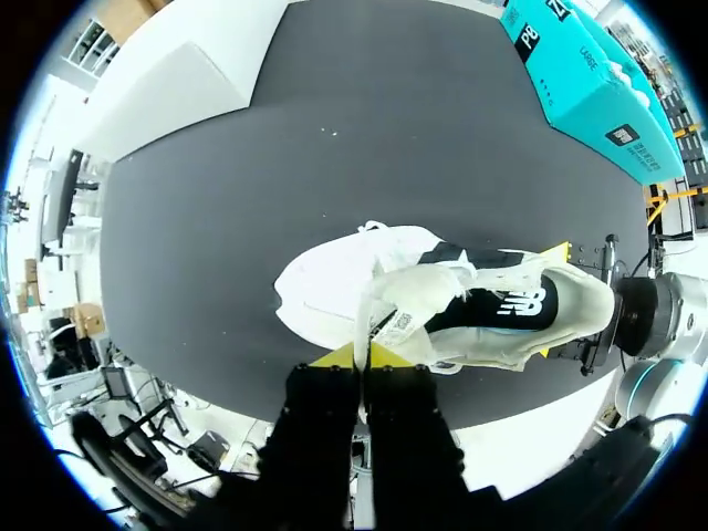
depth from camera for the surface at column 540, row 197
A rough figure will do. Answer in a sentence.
The depth is 213 millimeters.
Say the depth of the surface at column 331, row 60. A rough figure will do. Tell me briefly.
218 millimeters from the camera.
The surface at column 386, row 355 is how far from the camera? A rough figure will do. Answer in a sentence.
I'd estimate 104 millimeters.
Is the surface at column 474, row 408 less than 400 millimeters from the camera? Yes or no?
Yes.
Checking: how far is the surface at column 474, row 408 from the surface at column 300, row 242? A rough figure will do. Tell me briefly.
About 284 millimeters.
